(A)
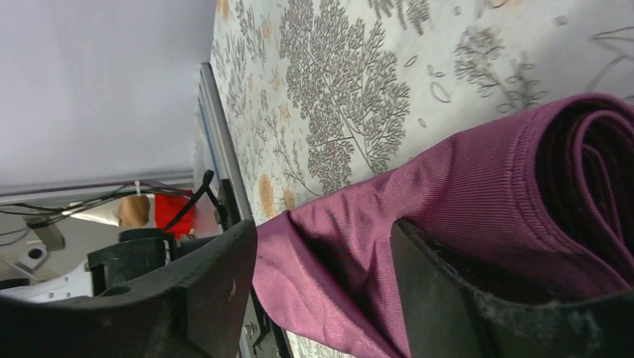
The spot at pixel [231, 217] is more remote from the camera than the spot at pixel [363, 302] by 25.0 cm.
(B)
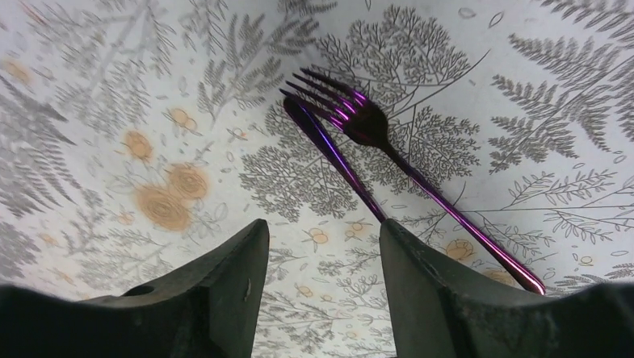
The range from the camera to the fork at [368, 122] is 18.1 cm.
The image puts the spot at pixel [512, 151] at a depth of 17.5 cm.
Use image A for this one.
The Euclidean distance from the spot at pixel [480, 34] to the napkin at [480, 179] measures 4.9 cm.
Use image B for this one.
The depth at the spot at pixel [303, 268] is 27.0 cm.
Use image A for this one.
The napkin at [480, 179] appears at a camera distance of 9.6 cm.
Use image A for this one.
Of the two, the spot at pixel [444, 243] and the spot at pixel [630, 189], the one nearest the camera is the spot at pixel [630, 189].
